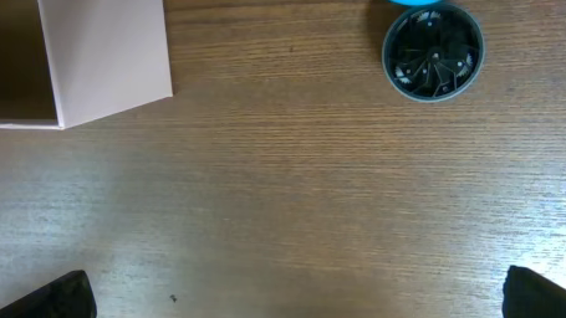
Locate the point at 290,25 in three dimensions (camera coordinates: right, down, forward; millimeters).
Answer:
(5, -83, 248)

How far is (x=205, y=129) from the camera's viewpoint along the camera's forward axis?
0.284m

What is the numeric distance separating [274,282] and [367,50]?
7.20 inches

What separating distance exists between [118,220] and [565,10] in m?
0.333

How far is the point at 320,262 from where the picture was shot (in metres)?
0.295

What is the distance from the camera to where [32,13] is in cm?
28.7

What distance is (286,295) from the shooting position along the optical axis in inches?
12.23

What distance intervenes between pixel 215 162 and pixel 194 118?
0.034m

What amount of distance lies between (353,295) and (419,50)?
0.179 m

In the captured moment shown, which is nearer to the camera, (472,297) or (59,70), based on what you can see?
(59,70)

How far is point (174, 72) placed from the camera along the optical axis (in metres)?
0.276

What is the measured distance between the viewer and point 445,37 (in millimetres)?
210

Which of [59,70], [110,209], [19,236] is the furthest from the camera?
[19,236]

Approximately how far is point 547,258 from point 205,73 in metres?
0.252

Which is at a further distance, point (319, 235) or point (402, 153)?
point (319, 235)

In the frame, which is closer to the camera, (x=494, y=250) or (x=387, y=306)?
(x=494, y=250)

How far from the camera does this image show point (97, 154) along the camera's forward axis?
312 millimetres

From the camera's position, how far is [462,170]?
25.1 centimetres

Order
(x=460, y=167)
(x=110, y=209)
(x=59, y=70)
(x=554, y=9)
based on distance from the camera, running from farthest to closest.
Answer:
(x=110, y=209), (x=460, y=167), (x=554, y=9), (x=59, y=70)

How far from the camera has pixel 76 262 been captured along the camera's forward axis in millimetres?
352

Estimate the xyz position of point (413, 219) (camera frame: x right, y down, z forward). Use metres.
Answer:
(0.087, 0.040, 0.268)

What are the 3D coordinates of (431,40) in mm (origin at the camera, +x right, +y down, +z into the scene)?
(79, -63, 212)

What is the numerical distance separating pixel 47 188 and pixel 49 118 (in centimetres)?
16.0
